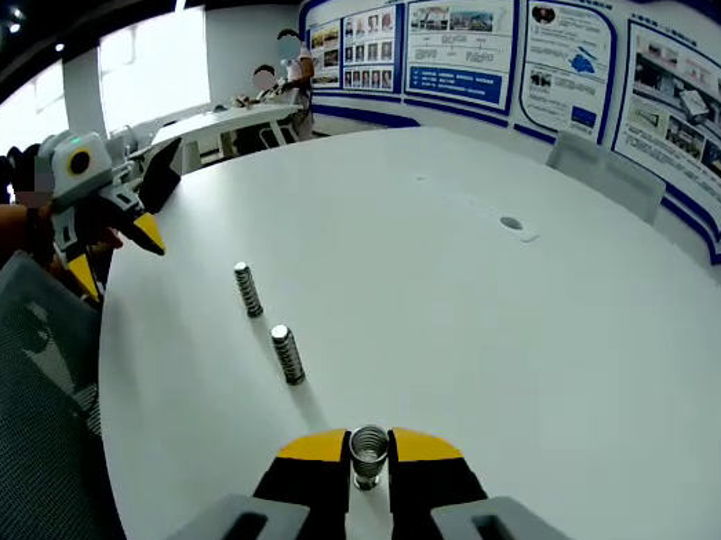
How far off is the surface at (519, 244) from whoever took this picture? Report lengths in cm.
37.3 centimeters.
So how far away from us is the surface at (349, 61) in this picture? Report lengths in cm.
290.0 centimeters.
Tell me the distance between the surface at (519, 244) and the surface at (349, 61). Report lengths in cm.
359.3 centimeters.
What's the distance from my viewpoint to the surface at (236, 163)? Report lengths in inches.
27.7 inches.
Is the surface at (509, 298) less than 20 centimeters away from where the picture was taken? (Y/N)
N.
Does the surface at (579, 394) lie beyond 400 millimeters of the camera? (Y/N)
N.
